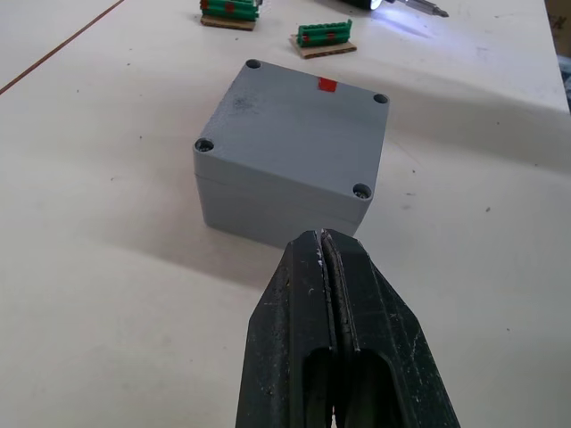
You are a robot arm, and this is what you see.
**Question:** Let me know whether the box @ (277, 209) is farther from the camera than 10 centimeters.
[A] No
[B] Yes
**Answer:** [B] Yes

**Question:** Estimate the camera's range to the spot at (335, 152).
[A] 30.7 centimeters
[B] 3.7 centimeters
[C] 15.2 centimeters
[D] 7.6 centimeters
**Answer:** [C] 15.2 centimeters

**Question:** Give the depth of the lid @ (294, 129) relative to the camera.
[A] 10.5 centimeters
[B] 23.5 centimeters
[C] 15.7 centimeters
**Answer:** [C] 15.7 centimeters

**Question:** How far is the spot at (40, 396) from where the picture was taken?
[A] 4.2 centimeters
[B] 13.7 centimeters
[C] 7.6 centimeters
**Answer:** [B] 13.7 centimeters

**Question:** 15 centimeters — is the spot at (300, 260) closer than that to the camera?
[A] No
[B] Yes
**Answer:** [B] Yes

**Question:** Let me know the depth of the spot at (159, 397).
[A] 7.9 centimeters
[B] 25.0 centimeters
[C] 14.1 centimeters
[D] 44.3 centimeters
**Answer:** [C] 14.1 centimeters

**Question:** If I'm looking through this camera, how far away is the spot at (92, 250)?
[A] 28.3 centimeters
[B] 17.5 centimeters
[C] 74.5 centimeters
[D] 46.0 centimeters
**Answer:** [B] 17.5 centimeters

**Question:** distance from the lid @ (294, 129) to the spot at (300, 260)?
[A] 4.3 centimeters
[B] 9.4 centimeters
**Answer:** [B] 9.4 centimeters

